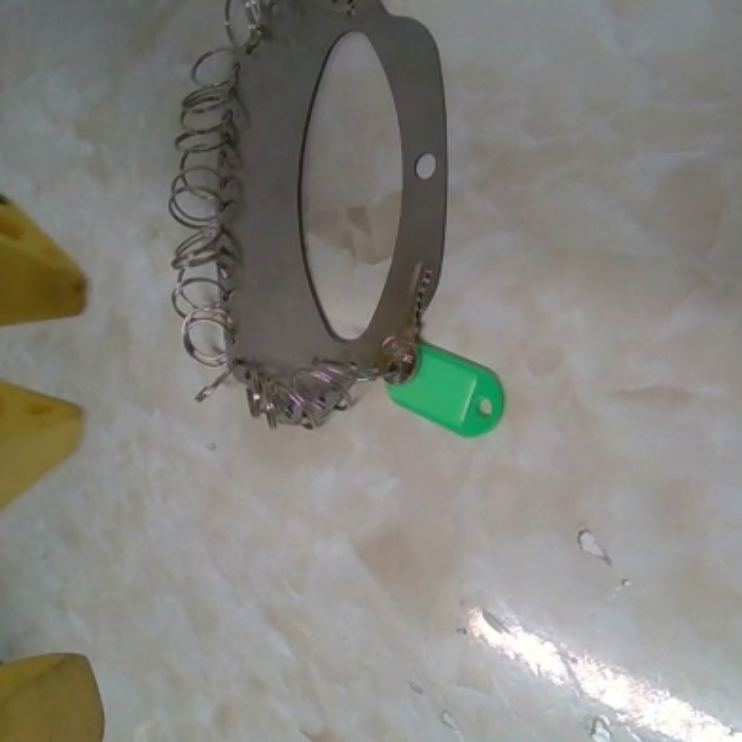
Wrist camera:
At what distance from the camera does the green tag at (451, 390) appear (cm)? 24.3cm
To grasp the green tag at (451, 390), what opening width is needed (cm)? 2.3cm
